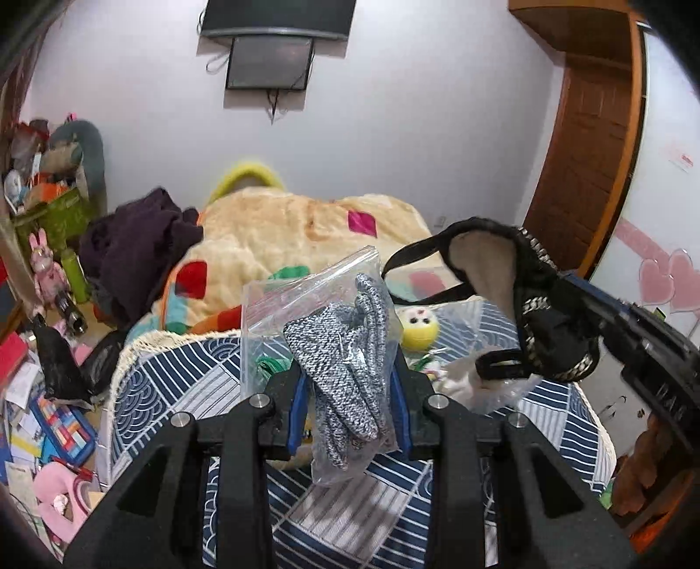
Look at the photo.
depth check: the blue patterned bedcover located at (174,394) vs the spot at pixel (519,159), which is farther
the spot at pixel (519,159)
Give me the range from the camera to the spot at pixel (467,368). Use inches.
7.0 in
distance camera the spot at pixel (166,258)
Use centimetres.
50.7 cm
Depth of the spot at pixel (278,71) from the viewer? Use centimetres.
94.0 cm
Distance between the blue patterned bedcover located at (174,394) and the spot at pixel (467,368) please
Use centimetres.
27.0 cm
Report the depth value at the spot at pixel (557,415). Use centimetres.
21.3 cm
